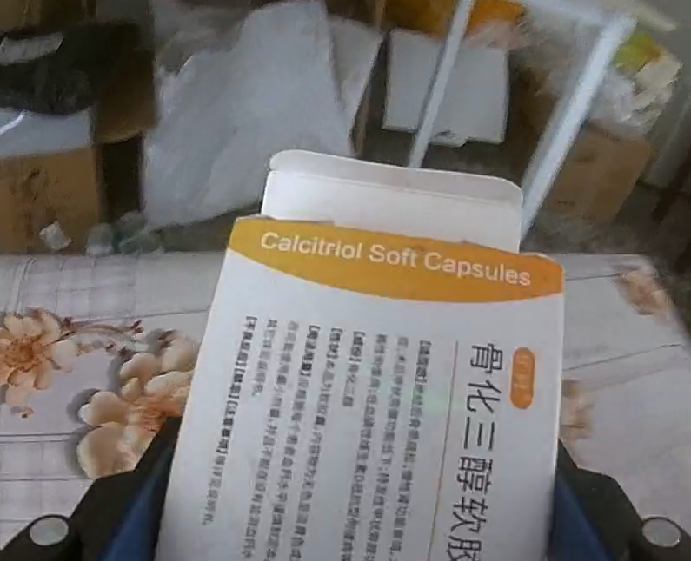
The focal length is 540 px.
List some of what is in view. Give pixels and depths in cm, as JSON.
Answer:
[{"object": "floral table", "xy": [0, 404], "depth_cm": 31.2}]

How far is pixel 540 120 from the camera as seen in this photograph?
1449mm

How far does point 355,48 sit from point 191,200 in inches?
20.10

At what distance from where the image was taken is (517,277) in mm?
124

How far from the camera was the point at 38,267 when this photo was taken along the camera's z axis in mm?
407

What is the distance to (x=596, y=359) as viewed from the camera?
43.7 cm

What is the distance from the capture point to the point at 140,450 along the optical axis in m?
0.314

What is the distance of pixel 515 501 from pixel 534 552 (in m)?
0.013

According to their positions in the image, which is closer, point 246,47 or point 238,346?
point 238,346

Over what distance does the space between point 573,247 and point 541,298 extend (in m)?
1.377

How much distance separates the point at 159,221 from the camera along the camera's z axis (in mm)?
1118

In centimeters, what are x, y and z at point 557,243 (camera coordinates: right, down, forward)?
(57.1, -10.1, 136.3)

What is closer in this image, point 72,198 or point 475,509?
point 475,509

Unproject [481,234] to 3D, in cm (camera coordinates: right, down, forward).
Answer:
(3.6, -1.2, 13.7)

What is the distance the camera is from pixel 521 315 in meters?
0.121

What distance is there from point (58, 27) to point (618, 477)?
1090mm

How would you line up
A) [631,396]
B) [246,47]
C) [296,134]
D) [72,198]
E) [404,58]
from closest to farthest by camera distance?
1. [631,396]
2. [72,198]
3. [246,47]
4. [296,134]
5. [404,58]

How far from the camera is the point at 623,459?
1.204 feet
